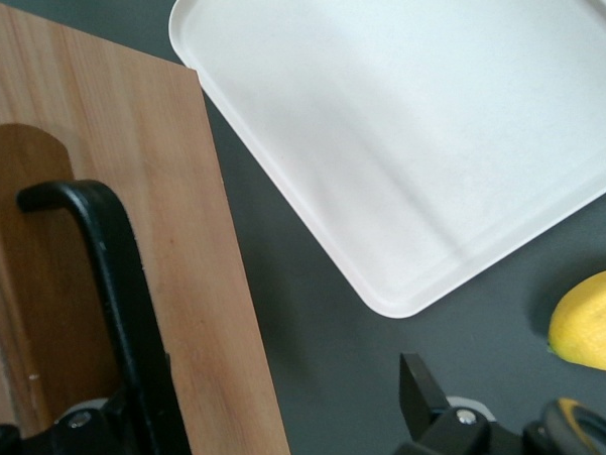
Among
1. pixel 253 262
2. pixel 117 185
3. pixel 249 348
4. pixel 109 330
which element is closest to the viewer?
pixel 109 330

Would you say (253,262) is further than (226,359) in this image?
Yes

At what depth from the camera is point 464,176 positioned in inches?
12.02

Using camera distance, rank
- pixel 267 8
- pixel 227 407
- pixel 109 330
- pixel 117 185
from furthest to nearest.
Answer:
pixel 267 8
pixel 227 407
pixel 117 185
pixel 109 330

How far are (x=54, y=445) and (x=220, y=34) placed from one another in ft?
1.238

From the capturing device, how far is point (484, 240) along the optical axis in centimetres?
30.7

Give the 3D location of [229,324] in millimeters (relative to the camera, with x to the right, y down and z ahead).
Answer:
(-37, 48, 194)

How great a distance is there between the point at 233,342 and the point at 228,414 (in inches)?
1.28

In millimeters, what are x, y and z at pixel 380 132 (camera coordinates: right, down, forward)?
(66, -80, 328)

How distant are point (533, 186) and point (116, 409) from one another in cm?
29.7

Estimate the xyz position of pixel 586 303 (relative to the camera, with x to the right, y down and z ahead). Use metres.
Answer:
(0.190, 0.051, 0.257)

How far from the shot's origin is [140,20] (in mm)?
422

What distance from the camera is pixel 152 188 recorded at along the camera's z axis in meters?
0.174

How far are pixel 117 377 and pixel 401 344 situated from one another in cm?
27.4

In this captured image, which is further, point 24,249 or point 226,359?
point 226,359

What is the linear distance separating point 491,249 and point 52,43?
0.998ft

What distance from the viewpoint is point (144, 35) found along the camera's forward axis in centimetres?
42.3

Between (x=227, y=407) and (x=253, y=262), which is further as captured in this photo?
(x=253, y=262)

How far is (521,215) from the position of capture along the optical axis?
0.292 metres

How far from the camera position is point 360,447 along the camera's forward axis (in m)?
0.391

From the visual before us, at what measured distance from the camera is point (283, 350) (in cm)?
41.3

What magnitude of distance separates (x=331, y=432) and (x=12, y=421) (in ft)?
1.149

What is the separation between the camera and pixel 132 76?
0.586ft
